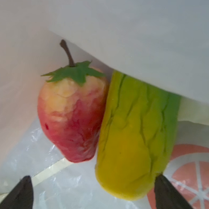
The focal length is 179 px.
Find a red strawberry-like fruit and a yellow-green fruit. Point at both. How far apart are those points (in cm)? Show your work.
Red strawberry-like fruit: at (73, 118), depth ~ 12.3 cm
Yellow-green fruit: at (134, 138), depth ~ 11.0 cm
Difference in the image plane ~ 4.0 cm
Depth difference = 12.3 - 11.0 = 1.3 cm
Distance = sqrt(difference in the image plane**2 + depth difference**2) = sqrt(4.0**2 + 1.3**2) = 4.2 cm
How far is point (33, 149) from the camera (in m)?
0.188
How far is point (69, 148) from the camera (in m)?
0.128
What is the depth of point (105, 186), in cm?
11.5
